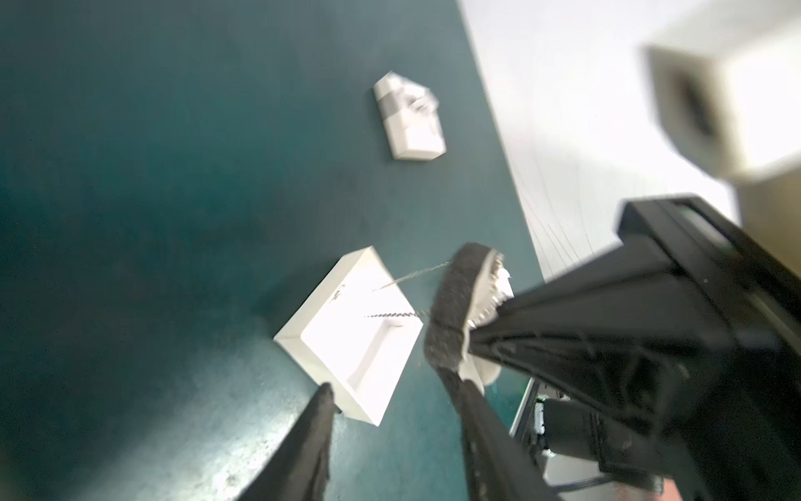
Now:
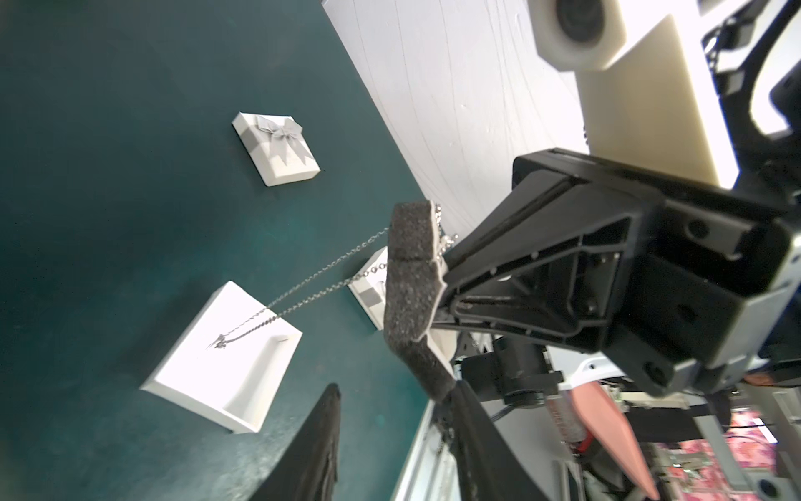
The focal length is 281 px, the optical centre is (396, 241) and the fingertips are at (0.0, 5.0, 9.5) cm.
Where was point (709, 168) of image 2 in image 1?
out of view
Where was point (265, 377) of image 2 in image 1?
[375, 361]
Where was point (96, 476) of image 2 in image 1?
[225, 422]
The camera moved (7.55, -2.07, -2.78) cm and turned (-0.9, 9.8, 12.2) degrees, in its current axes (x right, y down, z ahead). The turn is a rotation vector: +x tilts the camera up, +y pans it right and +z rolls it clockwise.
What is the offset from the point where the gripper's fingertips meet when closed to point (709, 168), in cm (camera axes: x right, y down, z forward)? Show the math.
Same point in image 1: out of view, so can't triangulate
Estimated depth ≈ 8.4 cm
Right of the camera ≈ 9.4 cm
Down from the camera ≈ -2.0 cm
From the fingertips = (right, down, depth) − fingertips = (9.4, -2.0, 8.4) − (0.0, 5.0, 9.5) = (9.4, -7.0, -1.1) cm
Would the fingertips close on that exact spot? no
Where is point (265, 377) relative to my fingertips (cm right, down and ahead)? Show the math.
Same point in image 1: (375, 361)
Lens distortion: small
Corrected for the turn = (375, 361) rotated by (0.9, -9.8, -12.2) degrees = (352, 365)
Parallax in x = 352 − 265 = 87 px
Pixels from centre = 352 − 396 = -44 px
Depth = (focal length × move right − pixels from centre × move ahead) / parallax = (281 × 7.55 − (-44) × (-2.78)) / 87 = (2121.55 − 122.32) / 87 = 1999.23 / 87 = 23.0 cm
Right of the camera ≈ -10.7 cm
Down from the camera ≈ 10.4 cm
From the fingertips = (right, down, depth) − fingertips = (-10.7, 10.4, 23.0) − (0.0, 5.0, 9.5) = (-10.7, 5.4, 13.5) cm
Would the fingertips close on that exact spot? no
